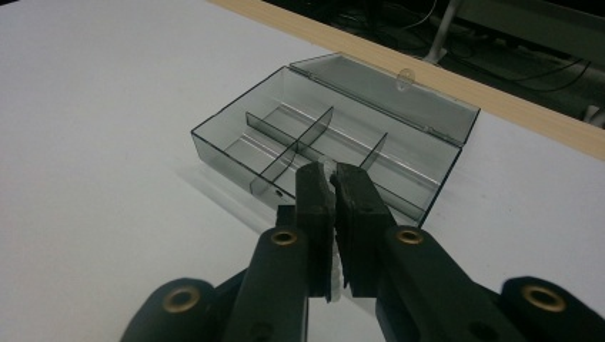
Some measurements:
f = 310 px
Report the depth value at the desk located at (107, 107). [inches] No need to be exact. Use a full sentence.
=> The distance between the lens and the desk located at (107, 107) is 13 in.
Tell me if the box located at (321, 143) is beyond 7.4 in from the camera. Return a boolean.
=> true
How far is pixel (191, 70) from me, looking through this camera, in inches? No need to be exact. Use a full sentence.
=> Along the camera's viewing axis, pixel (191, 70) is 15 in out.
